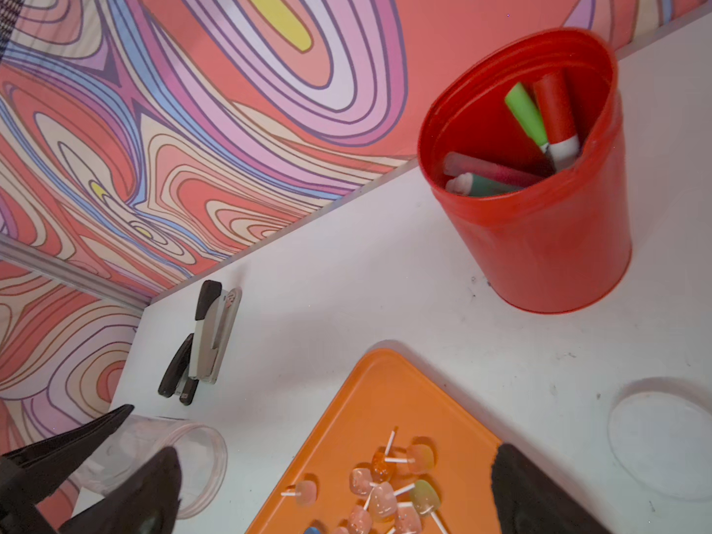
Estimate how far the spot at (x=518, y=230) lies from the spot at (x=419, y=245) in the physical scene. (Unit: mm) 198 mm
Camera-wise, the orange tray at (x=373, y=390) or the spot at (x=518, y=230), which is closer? the spot at (x=518, y=230)
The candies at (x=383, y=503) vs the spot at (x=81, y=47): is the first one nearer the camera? yep
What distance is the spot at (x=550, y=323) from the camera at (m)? 0.274 m
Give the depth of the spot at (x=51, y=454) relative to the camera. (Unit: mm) 205 mm
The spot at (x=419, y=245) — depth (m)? 0.387 m
